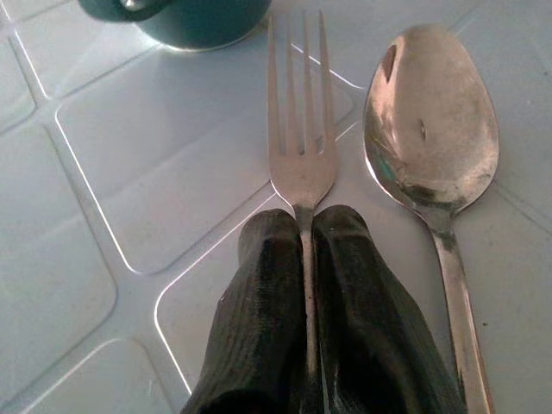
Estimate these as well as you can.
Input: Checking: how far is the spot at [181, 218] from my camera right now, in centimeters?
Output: Approximately 12.1 cm.
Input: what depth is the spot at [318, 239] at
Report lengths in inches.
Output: Approximately 3.3 in.
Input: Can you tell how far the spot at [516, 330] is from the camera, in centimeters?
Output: Approximately 9.5 cm.
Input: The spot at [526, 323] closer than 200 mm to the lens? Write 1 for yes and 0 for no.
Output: 1
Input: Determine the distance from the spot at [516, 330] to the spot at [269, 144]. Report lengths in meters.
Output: Approximately 0.095 m.
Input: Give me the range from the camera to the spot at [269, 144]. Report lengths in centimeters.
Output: Approximately 13.0 cm.
